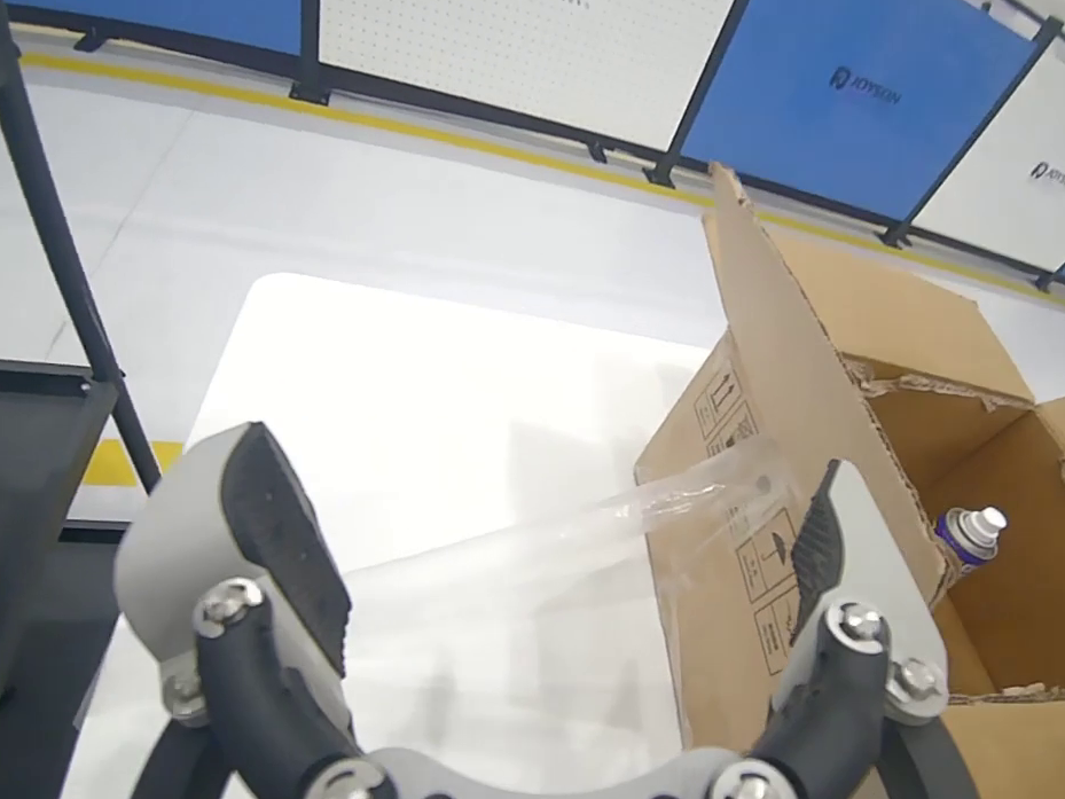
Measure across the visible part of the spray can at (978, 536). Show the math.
Real span ≈ 4.1 cm
Edges: (960, 508), (993, 557)
Span in pixels = sqrt((993 - 960)^2 + (557 - 508)^2) = 59 px
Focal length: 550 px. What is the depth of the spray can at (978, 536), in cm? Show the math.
Distance from the camera = focal length * real span / span in pixels = 550 * 4.1 / 59 = 38.2 cm
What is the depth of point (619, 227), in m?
2.06
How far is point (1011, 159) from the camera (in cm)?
247.6
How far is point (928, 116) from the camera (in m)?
2.29
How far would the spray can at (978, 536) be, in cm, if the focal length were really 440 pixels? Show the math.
Distance from the camera = focal length * real span / span in pixels = 440 * 4.1 / 59 = 30.6 cm
